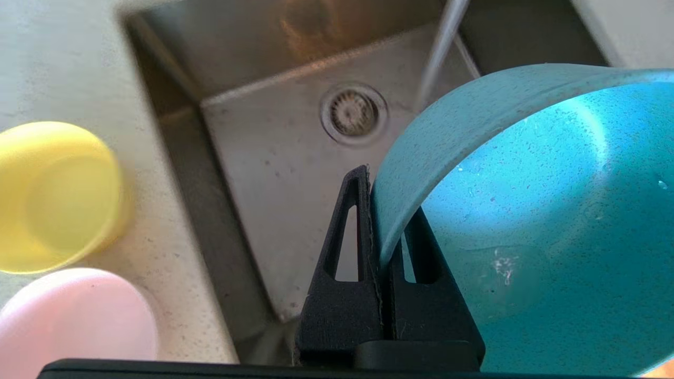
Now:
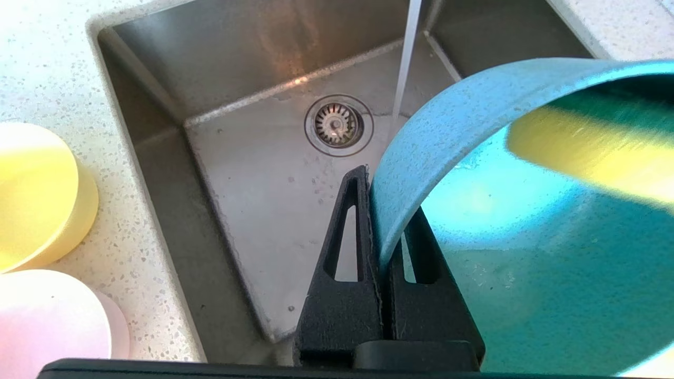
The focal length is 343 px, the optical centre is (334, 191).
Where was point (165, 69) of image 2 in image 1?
[185, 52]
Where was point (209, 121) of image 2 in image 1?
[225, 102]
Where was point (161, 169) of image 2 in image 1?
[186, 160]
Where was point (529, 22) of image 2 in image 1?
[555, 29]
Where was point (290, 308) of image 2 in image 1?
[299, 289]
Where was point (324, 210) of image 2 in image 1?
[335, 198]
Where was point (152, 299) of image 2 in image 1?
[185, 293]
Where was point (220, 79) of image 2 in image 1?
[239, 62]
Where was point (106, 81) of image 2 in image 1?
[134, 73]
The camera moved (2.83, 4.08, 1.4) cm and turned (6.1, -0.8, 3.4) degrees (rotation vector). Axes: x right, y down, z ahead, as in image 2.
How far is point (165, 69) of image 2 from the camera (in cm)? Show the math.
Match in image 1: (185, 52)
Lens distortion: small
Corrected for the turn = (185, 52) rotated by (-6.1, 0.8, -3.4) degrees = (189, 102)
Disparity in y = 102 - 69 = 33 px
Pixels from centre = 102 - 191 = -89 px
Depth = (focal length * move down - pixels from centre * move ahead) / disparity = (343 * 4.08 - (-89) * 1.4) / 33 = (1399.44 - (-124.6)) / 33 = 1524.04 / 33 = 46.2 cm
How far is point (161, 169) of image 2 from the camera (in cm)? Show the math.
Match in image 1: (186, 160)
Lens distortion: small
Corrected for the turn = (186, 160) rotated by (-6.1, 0.8, -3.4) degrees = (192, 205)
Disparity in y = 205 - 169 = 36 px
Pixels from centre = 205 - 191 = 14 px
Depth = (focal length * move down - pixels from centre * move ahead) / disparity = (343 * 4.08 - 14 * 1.4) / 36 = (1399.44 - 19.6) / 36 = 1379.84 / 36 = 38.3 cm
